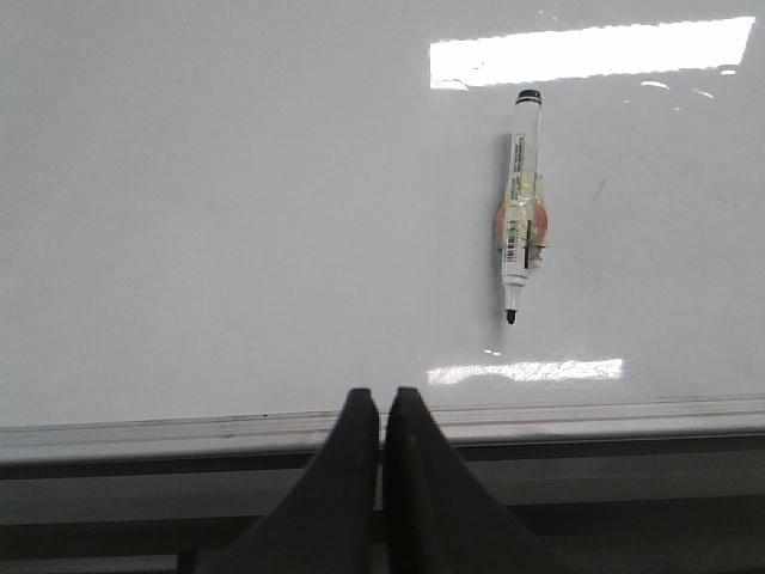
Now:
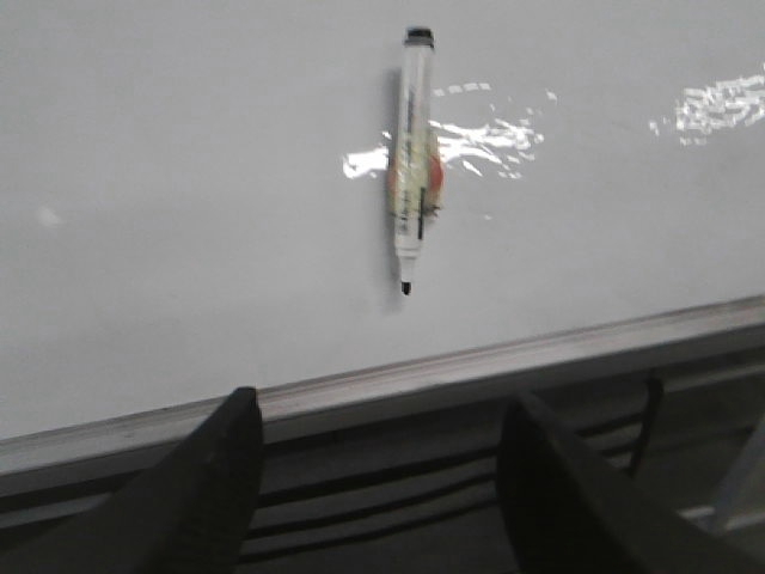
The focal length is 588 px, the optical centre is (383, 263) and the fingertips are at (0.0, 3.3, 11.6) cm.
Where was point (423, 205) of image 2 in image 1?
[529, 238]
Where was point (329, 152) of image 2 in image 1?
[441, 196]
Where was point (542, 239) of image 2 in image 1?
[647, 297]
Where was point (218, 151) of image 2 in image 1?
[346, 186]
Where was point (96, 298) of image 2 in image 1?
[222, 298]
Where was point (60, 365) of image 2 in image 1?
[179, 356]
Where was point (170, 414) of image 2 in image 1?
[267, 421]
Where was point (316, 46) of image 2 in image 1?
[438, 112]
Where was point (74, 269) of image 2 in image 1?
[209, 270]
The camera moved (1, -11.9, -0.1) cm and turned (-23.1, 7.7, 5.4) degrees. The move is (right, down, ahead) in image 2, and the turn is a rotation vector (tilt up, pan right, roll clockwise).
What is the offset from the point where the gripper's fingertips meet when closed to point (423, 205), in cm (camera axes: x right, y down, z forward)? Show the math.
Match in image 1: (529, 238)
Lens distortion: small
Corrected for the turn = (529, 238) rotated by (23.1, -7.7, -5.4) degrees = (443, -26)
Shift in y = -26 - 205 = -231 px
Pixels from centre = -26 - 263 = -289 px
Depth = (focal length * move down - pixels from centre * move ahead) / shift = (588 * (-11.9) - (-289) * (-0.1)) / (-231) = (-6997.2 - 28.9) / (-231) = -7026.1 / (-231) = 30.4 cm
Right of the camera = (x - centre x) * depth / focal length = (423 - 383) * 30.4 / 588 = 2.1 cm
Down from the camera = (y - centre y) * depth / focal length = (205 - 263) * 30.4 / 588 = -3.0 cm
Offset = (right, down, depth) - fingertips = (2.1, -3.0, 30.4) - (0.0, 3.3, 11.6) = (2.1, -6.3, 18.8) cm
If I closed now, would that point be between the fingertips? no
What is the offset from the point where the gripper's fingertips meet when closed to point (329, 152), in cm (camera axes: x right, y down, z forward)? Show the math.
Match in image 1: (441, 196)
Lens distortion: small
Corrected for the turn = (441, 196) rotated by (23.1, -7.7, -5.4) degrees = (343, -72)
Shift in y = -72 - 152 = -224 px
Pixels from centre = -72 - 263 = -335 px
Depth = (focal length * move down - pixels from centre * move ahead) / shift = (588 * (-11.9) - (-335) * (-0.1)) / (-224) = (-6997.2 - 33.5) / (-224) = -7030.7 / (-224) = 31.4 cm
Right of the camera = (x - centre x) * depth / focal length = (329 - 383) * 31.4 / 588 = -2.9 cm
Down from the camera = (y - centre y) * depth / focal length = (152 - 263) * 31.4 / 588 = -5.9 cm
Offset = (right, down, depth) - fingertips = (-2.9, -5.9, 31.4) - (0.0, 3.3, 11.6) = (-2.9, -9.2, 19.8) cm
If I closed now, would that point be between the fingertips? no
